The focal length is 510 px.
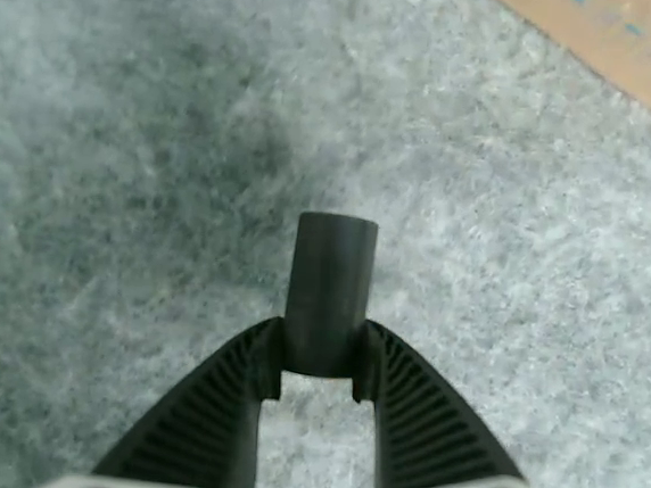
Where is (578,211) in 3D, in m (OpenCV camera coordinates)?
(0.098, -0.013, 0.195)

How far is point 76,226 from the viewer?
166 mm

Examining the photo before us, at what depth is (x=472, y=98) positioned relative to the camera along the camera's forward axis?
0.634ft

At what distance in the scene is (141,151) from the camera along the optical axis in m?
0.171

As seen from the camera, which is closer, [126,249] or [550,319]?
[126,249]

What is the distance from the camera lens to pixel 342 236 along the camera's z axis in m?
0.125

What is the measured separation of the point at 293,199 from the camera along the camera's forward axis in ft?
0.578

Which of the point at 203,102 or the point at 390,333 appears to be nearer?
the point at 390,333

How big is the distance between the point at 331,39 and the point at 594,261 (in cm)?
13.0

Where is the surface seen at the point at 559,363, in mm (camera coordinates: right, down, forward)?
(86, 44, 187)

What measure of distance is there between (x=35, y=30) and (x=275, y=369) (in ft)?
0.454

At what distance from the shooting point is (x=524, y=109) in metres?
0.197

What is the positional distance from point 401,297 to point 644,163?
117 mm

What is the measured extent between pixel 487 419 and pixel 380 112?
0.116 meters

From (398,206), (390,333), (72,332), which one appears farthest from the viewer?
(398,206)

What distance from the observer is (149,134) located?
0.172 metres

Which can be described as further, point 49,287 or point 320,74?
point 320,74

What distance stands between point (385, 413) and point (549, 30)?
0.570ft

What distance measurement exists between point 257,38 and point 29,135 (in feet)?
0.266

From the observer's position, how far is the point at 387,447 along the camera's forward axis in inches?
3.48

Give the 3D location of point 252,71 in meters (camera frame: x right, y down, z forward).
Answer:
(-0.025, -0.060, 0.180)

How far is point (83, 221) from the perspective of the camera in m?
0.166

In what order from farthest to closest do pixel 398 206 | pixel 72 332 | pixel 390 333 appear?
pixel 398 206 → pixel 72 332 → pixel 390 333
